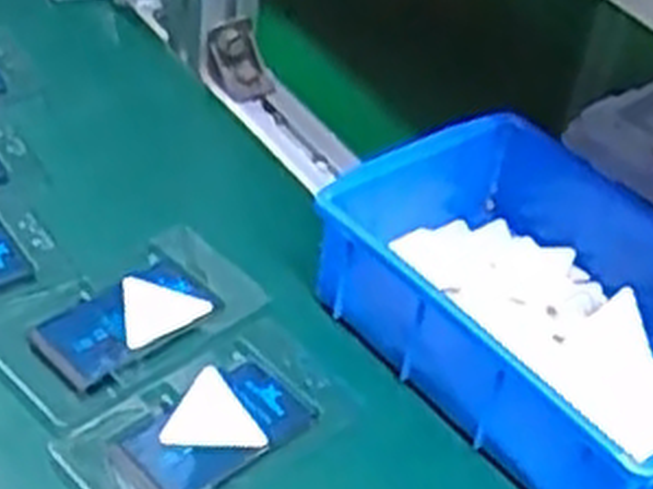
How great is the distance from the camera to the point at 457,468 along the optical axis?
530 millimetres

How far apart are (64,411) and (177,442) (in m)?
0.055

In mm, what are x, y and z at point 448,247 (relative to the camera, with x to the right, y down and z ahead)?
(60, 2, 615)

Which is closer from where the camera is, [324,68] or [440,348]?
[440,348]

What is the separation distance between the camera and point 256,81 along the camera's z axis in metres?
0.712

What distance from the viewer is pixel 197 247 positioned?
61.5cm

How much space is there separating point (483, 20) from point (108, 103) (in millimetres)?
1129

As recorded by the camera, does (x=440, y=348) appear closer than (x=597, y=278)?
Yes

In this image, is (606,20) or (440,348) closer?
(440,348)

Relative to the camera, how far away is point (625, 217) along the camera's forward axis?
1.971ft

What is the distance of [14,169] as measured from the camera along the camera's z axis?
65.1cm

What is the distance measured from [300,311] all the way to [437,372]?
76mm

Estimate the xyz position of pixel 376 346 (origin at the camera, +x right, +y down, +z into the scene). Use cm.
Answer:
(2.3, 4.7, 57.3)

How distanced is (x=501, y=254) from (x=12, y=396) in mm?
248

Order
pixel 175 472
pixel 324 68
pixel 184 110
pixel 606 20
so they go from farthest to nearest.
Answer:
pixel 324 68
pixel 606 20
pixel 184 110
pixel 175 472

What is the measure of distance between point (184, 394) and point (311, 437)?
5.9cm

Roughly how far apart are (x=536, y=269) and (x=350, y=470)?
0.482 ft

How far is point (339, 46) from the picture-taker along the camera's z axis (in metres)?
1.742

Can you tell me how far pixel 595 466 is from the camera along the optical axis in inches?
18.82

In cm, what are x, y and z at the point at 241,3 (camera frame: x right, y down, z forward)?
(-4.9, -13.8, 69.7)

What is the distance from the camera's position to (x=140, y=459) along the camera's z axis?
51.4 centimetres

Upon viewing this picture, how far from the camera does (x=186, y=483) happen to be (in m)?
0.510

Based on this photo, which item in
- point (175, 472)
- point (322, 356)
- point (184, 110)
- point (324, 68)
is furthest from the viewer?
point (324, 68)
